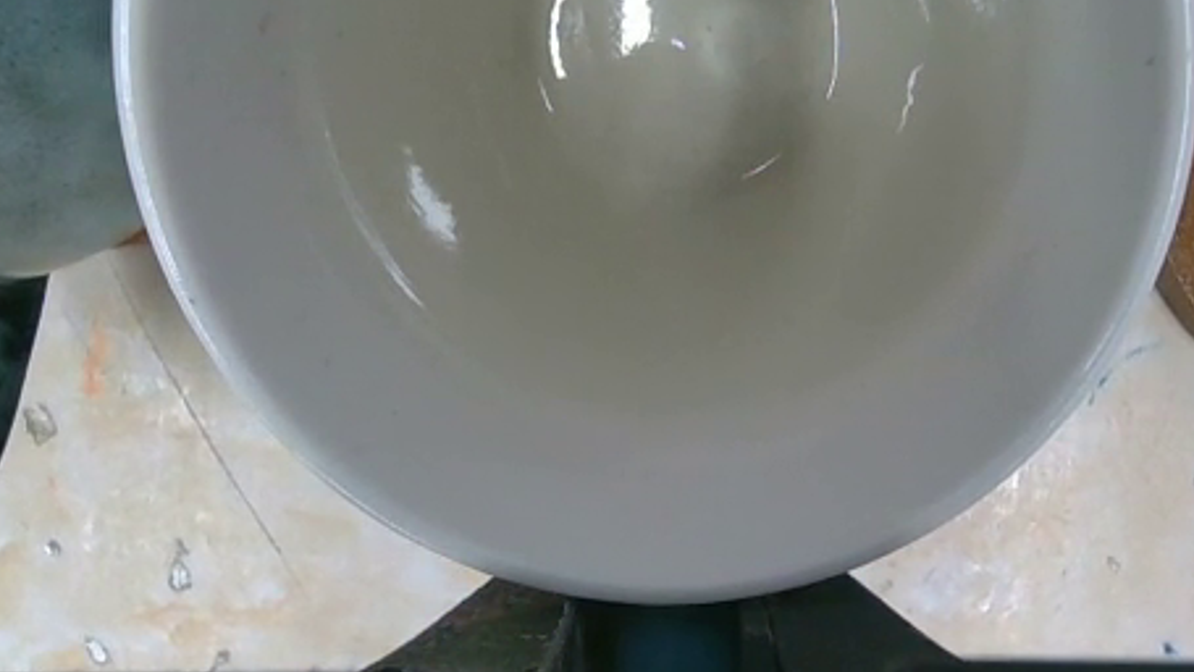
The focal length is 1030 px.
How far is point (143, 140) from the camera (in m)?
0.087
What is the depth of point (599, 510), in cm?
10.0
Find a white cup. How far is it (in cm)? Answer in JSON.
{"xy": [657, 111], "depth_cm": 15.1}
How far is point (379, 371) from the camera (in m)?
0.102
